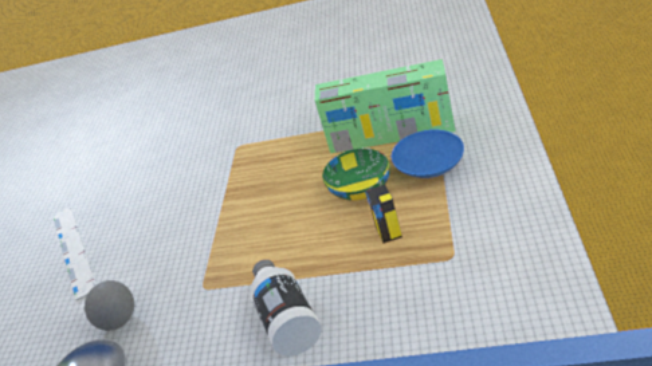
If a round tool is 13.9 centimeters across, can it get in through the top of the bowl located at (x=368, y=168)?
No.
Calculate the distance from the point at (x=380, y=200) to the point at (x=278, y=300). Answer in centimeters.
18.9
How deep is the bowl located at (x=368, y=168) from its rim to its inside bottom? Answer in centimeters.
3.0
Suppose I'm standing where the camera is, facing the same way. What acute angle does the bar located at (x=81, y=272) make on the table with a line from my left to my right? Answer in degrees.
62
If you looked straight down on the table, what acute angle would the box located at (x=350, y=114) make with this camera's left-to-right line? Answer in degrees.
1
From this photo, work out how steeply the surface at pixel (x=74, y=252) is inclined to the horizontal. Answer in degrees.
0
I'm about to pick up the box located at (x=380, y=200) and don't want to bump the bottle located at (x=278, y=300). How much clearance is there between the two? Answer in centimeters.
13.0
